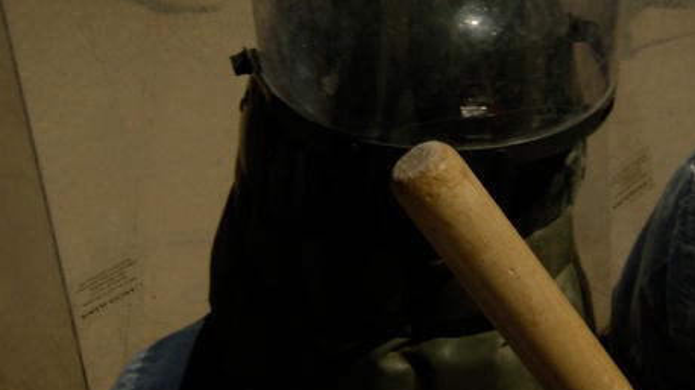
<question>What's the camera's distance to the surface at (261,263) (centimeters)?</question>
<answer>106.0</answer>
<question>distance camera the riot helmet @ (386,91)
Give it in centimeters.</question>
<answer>102.9</answer>
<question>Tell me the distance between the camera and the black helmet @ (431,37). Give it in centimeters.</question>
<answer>102.0</answer>
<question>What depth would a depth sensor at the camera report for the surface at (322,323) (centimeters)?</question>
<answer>103.1</answer>
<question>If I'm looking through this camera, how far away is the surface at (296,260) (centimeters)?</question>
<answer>104.2</answer>
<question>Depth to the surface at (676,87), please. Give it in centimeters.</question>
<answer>160.7</answer>
